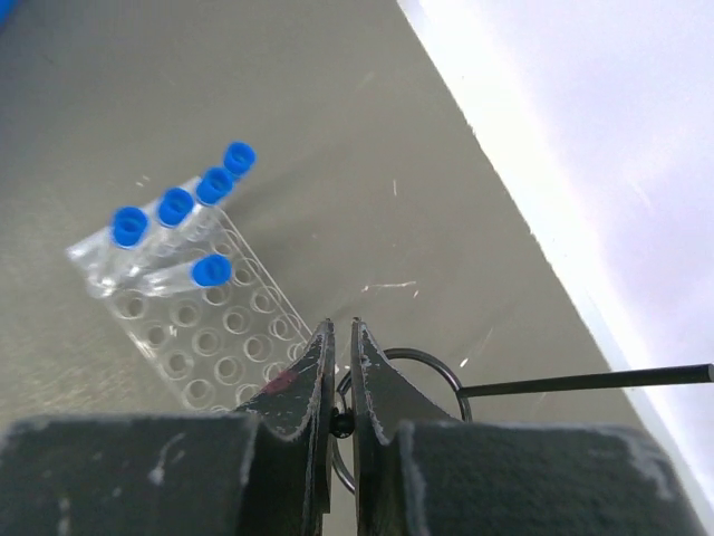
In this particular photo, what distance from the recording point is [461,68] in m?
0.353

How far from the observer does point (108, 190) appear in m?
0.247

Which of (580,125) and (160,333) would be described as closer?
(160,333)

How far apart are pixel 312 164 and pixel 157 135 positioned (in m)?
0.097

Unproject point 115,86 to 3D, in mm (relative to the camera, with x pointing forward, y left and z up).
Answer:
(257, 144, 110)

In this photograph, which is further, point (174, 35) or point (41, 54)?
point (174, 35)

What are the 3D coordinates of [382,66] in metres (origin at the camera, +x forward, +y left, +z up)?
(0.330, -0.019, 0.156)

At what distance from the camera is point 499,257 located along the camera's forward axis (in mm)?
343

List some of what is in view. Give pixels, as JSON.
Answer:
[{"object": "clear square grid rack", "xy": [212, 335]}, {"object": "black wire ring stand", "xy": [446, 374]}]

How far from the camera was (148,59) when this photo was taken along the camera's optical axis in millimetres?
267

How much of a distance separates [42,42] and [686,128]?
1.247 feet

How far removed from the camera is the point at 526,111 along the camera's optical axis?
336mm

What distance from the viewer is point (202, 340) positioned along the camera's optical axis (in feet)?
0.826

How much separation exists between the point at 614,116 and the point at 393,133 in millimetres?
149

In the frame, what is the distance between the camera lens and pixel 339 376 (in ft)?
0.312

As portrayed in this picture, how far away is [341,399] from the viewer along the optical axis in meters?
0.095

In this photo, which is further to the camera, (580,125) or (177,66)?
(580,125)

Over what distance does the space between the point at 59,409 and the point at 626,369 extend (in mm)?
416
